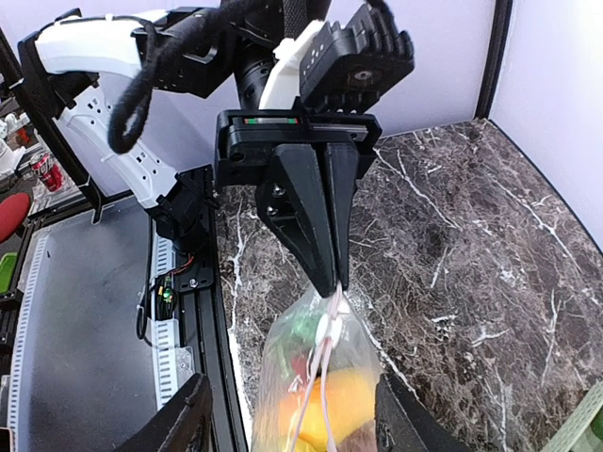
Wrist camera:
From where the camera stands, is the spot at pixel column 61, row 267 or the spot at pixel column 470, row 267 closer? The spot at pixel column 470, row 267.
From this vantage point, how far off is the spot at pixel column 137, row 421 (cm)? 38.5 cm.
The spot at pixel column 112, row 244 is how far from the camera (cm)? 60.4 cm.
Which is closer to where the photo was taken from, the spot at pixel column 211, row 302 or the spot at pixel column 127, row 29? The spot at pixel column 127, row 29.
In the actual world, the spot at pixel column 61, row 267 is how far from the spot at pixel column 470, row 267 (cm)? 81.1 cm.
Would you say the spot at pixel column 67, row 330 lies more than 85 cm from where the camera is? Nope.
